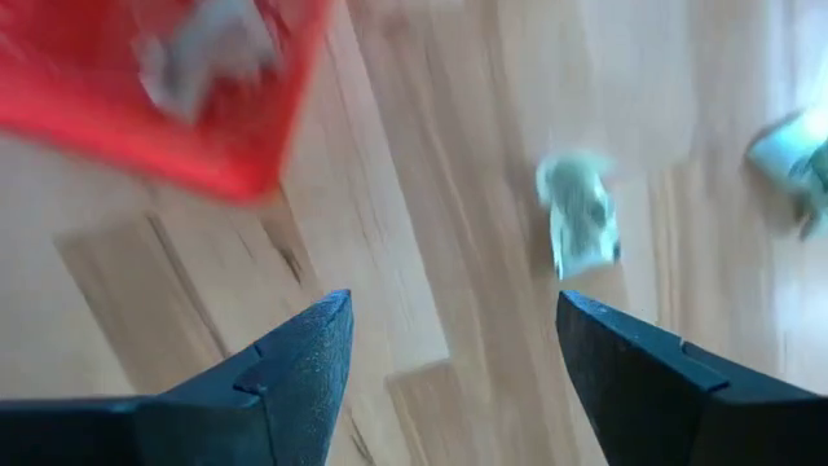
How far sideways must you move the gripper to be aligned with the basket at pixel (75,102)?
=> left: 0.111m
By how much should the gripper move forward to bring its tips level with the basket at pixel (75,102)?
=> 0.032m
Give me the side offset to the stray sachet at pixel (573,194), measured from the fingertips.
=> right: 0.055m
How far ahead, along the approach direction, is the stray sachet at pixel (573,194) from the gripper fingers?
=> 0.079m
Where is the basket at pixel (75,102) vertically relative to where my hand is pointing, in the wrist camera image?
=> up: 0.049m
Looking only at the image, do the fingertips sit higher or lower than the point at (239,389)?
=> higher
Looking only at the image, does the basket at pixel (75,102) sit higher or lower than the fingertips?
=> higher
